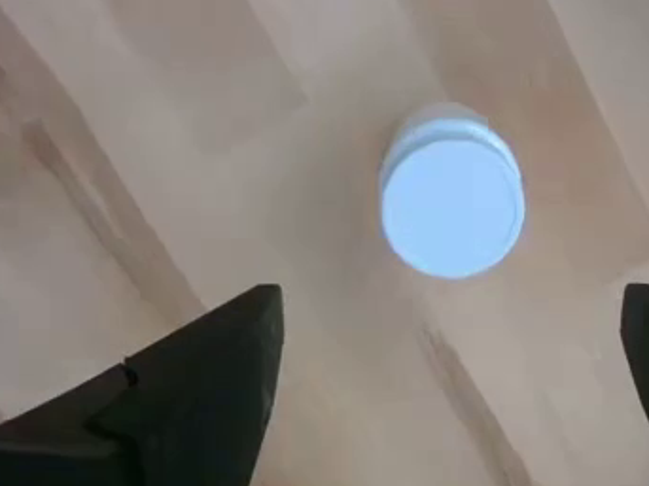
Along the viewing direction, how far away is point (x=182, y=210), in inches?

Around 9.4 in.

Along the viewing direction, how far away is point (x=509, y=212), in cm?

Looks like 14.8 cm.

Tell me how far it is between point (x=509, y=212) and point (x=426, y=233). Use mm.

It comes to 21 mm.

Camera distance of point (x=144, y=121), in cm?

Depth: 23.0 cm.

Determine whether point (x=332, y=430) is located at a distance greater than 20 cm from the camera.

yes

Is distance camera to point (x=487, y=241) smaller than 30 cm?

yes

